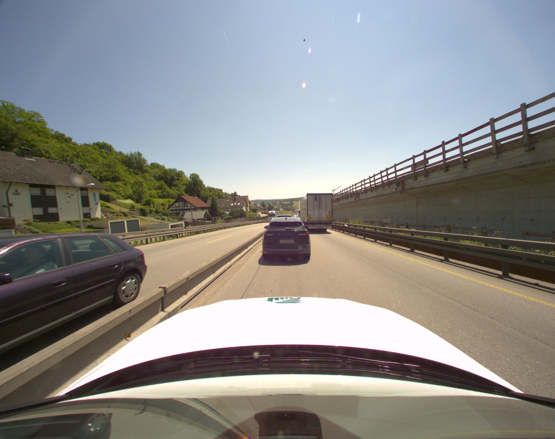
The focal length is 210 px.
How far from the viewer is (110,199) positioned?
56.2 m

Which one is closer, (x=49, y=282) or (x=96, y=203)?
(x=49, y=282)

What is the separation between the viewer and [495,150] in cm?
869

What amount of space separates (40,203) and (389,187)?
148ft

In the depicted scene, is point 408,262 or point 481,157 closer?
point 408,262

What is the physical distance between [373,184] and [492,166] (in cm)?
1204

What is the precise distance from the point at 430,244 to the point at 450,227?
4.46 metres

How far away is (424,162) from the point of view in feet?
42.8

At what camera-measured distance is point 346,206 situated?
33.9m

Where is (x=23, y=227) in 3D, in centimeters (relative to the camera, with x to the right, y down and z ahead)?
(-3296, 111, 2651)

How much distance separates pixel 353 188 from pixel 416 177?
13.4 m

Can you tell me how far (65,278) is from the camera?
2.75 meters

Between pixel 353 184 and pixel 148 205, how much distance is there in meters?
64.0

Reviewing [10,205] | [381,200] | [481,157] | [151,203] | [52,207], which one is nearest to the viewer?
[481,157]

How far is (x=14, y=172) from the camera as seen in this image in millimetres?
28081

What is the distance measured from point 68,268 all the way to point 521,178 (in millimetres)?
14062

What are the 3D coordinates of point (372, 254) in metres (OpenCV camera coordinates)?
(3.73, 1.48, 8.50)

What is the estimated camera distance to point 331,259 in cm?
755

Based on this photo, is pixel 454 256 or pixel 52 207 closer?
pixel 454 256

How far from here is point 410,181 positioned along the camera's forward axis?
14863 mm

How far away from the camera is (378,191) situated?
66.2 feet

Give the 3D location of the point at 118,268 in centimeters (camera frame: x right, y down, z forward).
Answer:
(-286, 86, 364)

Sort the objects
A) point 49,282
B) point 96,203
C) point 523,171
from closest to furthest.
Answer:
point 49,282, point 523,171, point 96,203
